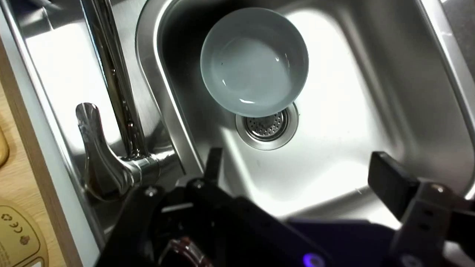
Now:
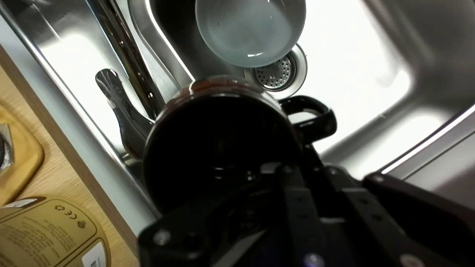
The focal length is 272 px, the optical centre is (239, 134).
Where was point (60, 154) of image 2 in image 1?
[25, 159]
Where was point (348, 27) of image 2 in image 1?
[345, 98]
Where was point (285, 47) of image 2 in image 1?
[280, 103]
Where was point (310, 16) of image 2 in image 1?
[311, 78]
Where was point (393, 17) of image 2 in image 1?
[388, 100]
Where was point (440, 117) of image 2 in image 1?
hidden
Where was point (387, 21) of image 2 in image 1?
[383, 102]
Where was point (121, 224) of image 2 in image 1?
[69, 246]
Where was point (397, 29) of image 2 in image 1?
[390, 112]
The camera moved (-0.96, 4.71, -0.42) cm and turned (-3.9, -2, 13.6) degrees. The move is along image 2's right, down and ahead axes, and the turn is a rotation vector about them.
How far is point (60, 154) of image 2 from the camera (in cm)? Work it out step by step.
Same point in image 1: (25, 159)
Lens distortion: small
With the camera's turn undone = (25, 159) rotated by (3.9, 2, -13.6) degrees = (51, 187)
Disparity in y = 187 − 154 = 33 px
Pixels from centre = 187 − 134 = 53 px
Depth = (focal length × move down − pixels from centre × move ahead) ÷ disparity = (272 × 4.71 − 53 × (-0.42)) ÷ 33 = (1281.12 − (-22.26)) ÷ 33 = 1303.38 ÷ 33 = 39.5 cm
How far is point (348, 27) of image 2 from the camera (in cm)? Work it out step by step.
Same point in image 1: (345, 98)
Lens distortion: small
With the camera's turn undone = (345, 98) rotated by (3.9, 2, -13.6) degrees = (344, 53)
Disparity in y = 53 − 27 = 26 px
Pixels from centre = 53 − 134 = -81 px
Depth = (focal length × move down − pixels from centre × move ahead) ÷ disparity = (272 × 4.71 − (-81) × (-0.42)) ÷ 26 = (1281.12 − 34.02) ÷ 26 = 1247.1 ÷ 26 = 48.0 cm
